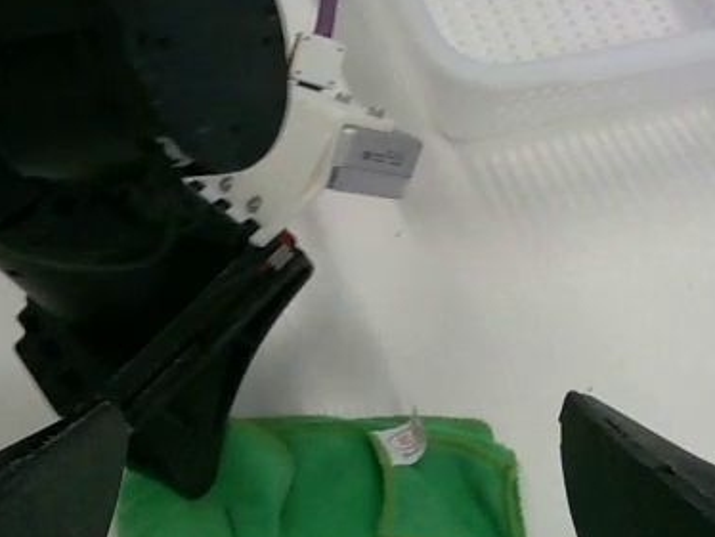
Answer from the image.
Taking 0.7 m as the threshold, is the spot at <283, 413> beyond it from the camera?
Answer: No
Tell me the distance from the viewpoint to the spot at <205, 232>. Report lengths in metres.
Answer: Approx. 0.249 m
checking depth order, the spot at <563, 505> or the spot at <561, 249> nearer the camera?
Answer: The spot at <563, 505>
